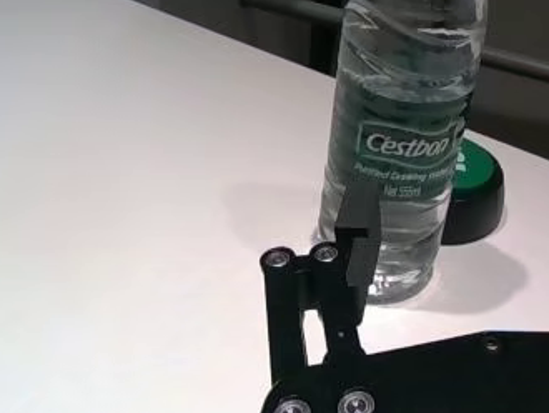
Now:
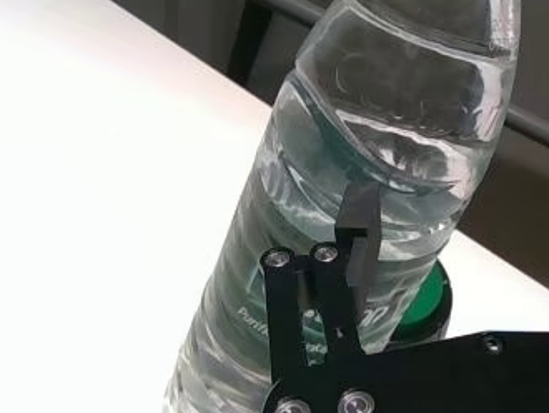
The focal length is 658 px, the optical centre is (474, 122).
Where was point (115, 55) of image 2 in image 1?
[225, 68]
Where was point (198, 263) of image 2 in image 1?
[316, 188]
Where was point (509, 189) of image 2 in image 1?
out of view
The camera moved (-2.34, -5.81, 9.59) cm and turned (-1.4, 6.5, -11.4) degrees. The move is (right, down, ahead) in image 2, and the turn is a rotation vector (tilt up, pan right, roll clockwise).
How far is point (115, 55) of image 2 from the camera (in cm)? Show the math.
Same point in image 1: (225, 68)
Lens distortion: small
Corrected for the turn = (225, 68) rotated by (1.4, -6.5, 11.4) degrees = (153, -10)
Shift in y = -10 - 55 = -65 px
Pixels from centre = -10 - 122 = -132 px
Depth = (focal length * move down - pixels from centre * move ahead) / shift = (658 * (-5.81) - (-132) * 9.59) / (-65) = (-3822.98 - (-1265.88)) / (-65) = -2557.1 / (-65) = 39.3 cm
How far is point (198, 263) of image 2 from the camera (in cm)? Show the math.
Same point in image 1: (316, 188)
Lens distortion: small
Corrected for the turn = (316, 188) rotated by (1.4, -6.5, 11.4) degrees = (226, 133)
Shift in y = 133 - 263 = -130 px
Pixels from centre = 133 - 122 = 11 px
Depth = (focal length * move down - pixels from centre * move ahead) / shift = (658 * (-5.81) - 11 * 9.59) / (-130) = (-3822.98 - 105.49) / (-130) = -3928.47 / (-130) = 30.2 cm
